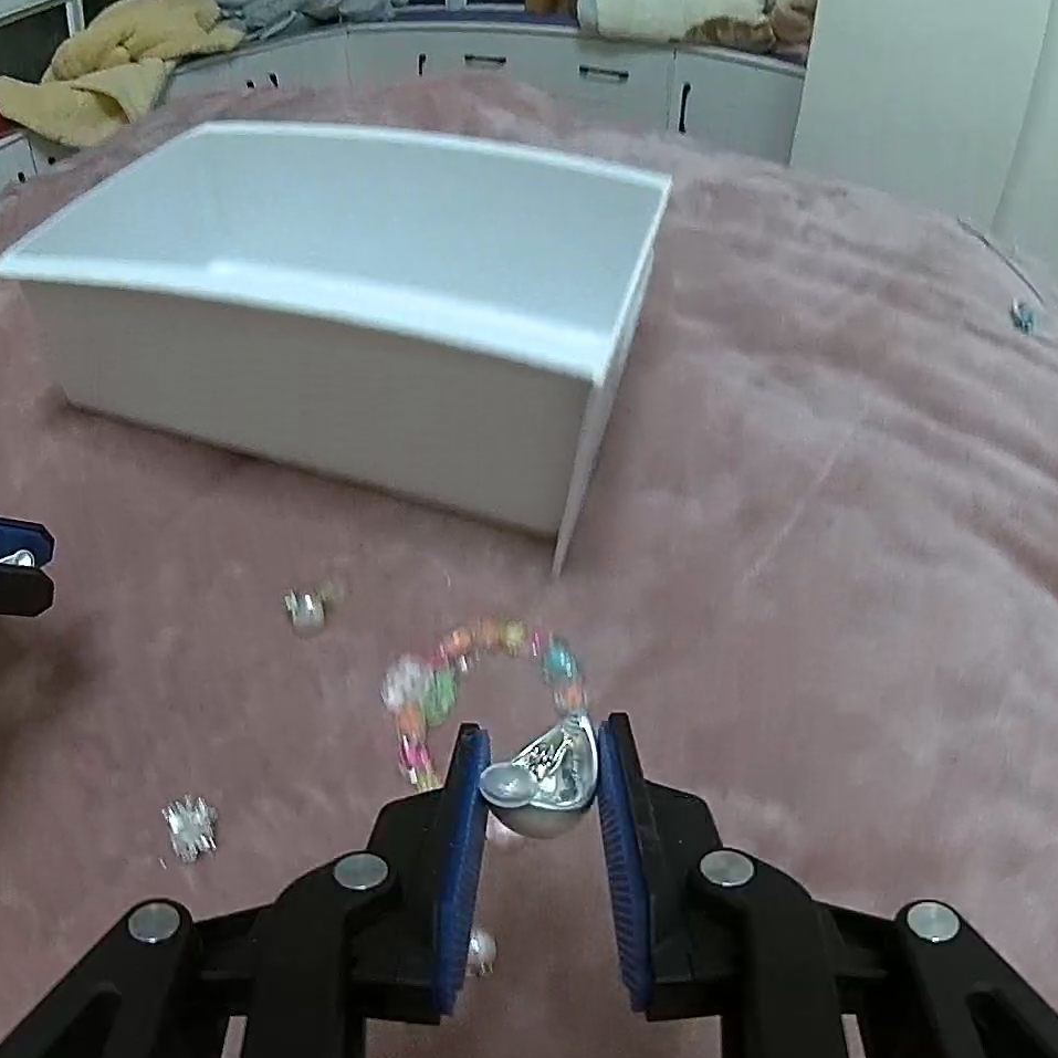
- the heart charm seen at (536, 792) width (real): 0.8 inches.
- the white box seen at (211, 323) z-depth: 8.6 inches.
- camera-to-heart charm seen at (536, 792) distance: 4.2 inches.
